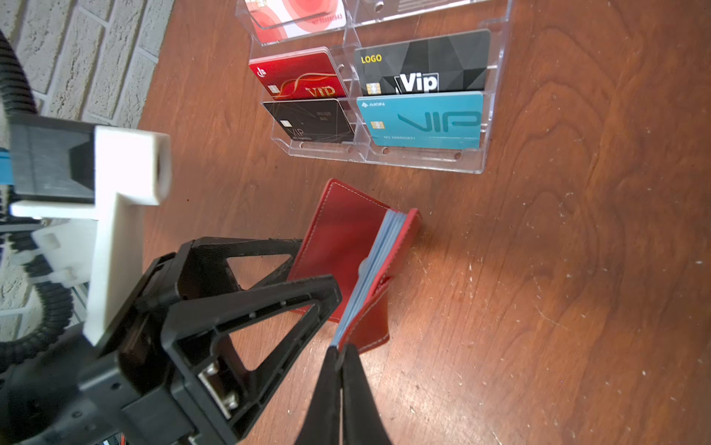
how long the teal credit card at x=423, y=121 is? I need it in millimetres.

I'd say 85 millimetres.

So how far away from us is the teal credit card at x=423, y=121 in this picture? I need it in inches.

Estimated at 7.3 inches.

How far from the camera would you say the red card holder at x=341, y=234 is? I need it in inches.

It's roughly 7.5 inches from the lens.

